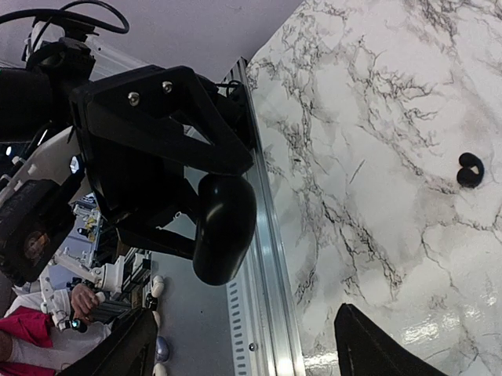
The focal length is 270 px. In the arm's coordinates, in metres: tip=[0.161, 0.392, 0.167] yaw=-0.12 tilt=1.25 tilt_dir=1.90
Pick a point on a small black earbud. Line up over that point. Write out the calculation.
Small black earbud: at (467, 178)
Going straight down, the gripper lands at: (400, 315)
Offset right in the picture: about 0.086 m
Offset up in the picture: about 0.081 m
Picture right, in the arm's axes = (cos(yaw), sin(yaw)) = (cos(-0.12), sin(-0.12)) = (0.993, -0.120)
Picture up, in the arm's axes = (-sin(yaw), cos(yaw)) = (0.120, 0.993)
Move = offset right * picture right + offset up * picture up = 0.086 * (0.993, -0.120) + 0.081 * (0.120, 0.993) = (0.095, 0.070) m
Goal = tip + move = (0.161, 0.392) + (0.095, 0.070) = (0.256, 0.462) m
Length of the move = sqrt(0.095^2 + 0.070^2) = 0.118 m
Lined up before moving (within 0.02 m)? 0.118 >= 0.02, so no
